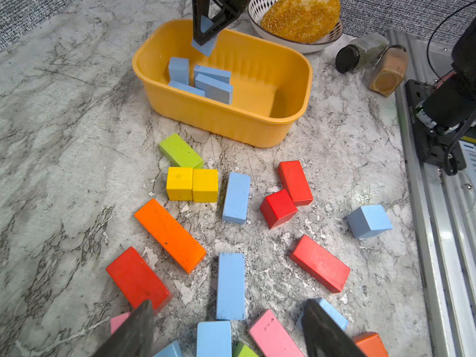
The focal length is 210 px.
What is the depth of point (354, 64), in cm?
39.8
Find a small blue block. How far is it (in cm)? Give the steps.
Location: (213, 344)
Edges: (196, 343), (231, 343)
Size in pixels = 231 - 196 = 35 px
True size ≈ 2.9 cm
Depth = focal length · true size / size in pixels = 210 · 2.9 / 35 = 17.4 cm
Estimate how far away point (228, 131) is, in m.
0.293
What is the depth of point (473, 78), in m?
0.283
